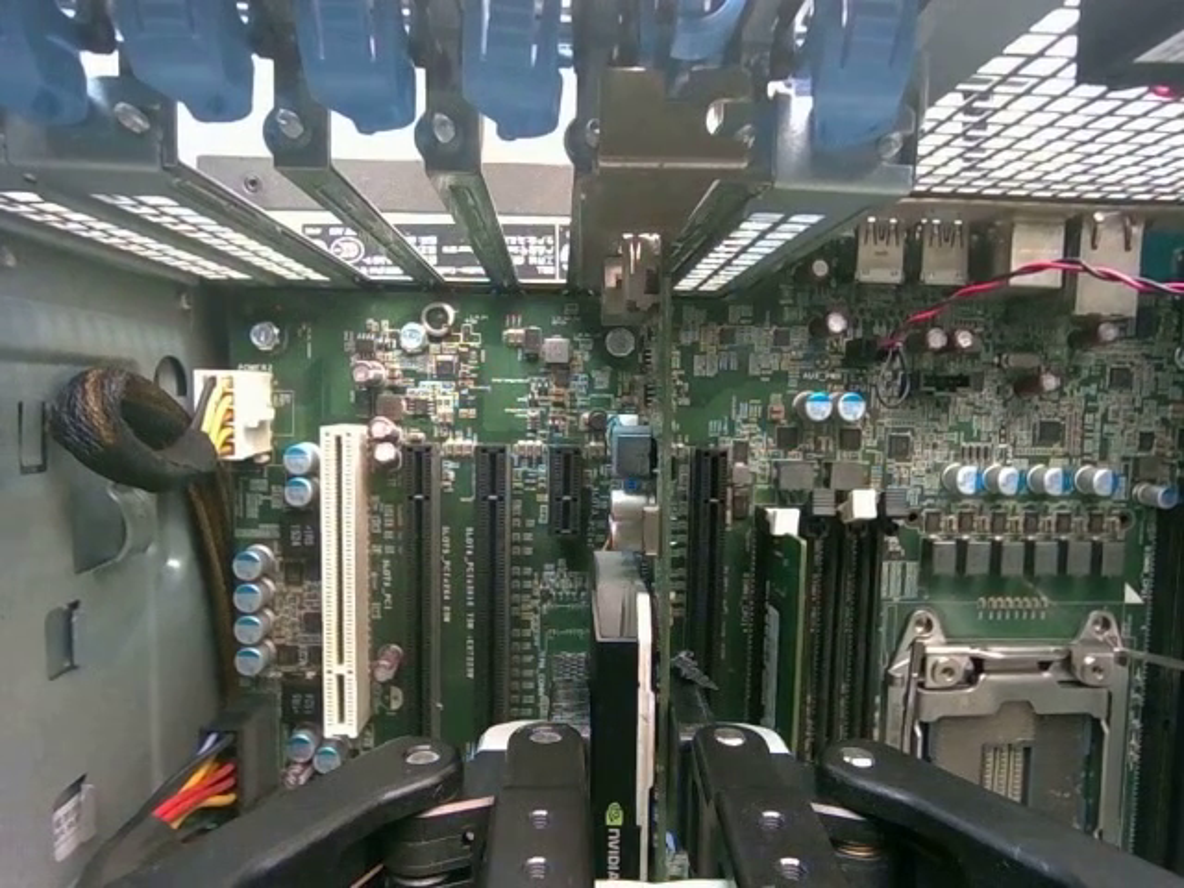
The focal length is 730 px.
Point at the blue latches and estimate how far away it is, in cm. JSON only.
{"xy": [507, 56], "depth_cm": 8.5}
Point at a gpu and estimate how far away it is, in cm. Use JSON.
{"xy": [616, 683], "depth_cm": 12.1}
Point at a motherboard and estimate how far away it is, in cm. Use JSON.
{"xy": [555, 641], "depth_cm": 21.4}
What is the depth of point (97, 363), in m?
0.159
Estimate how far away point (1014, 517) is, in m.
0.217
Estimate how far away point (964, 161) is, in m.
0.150
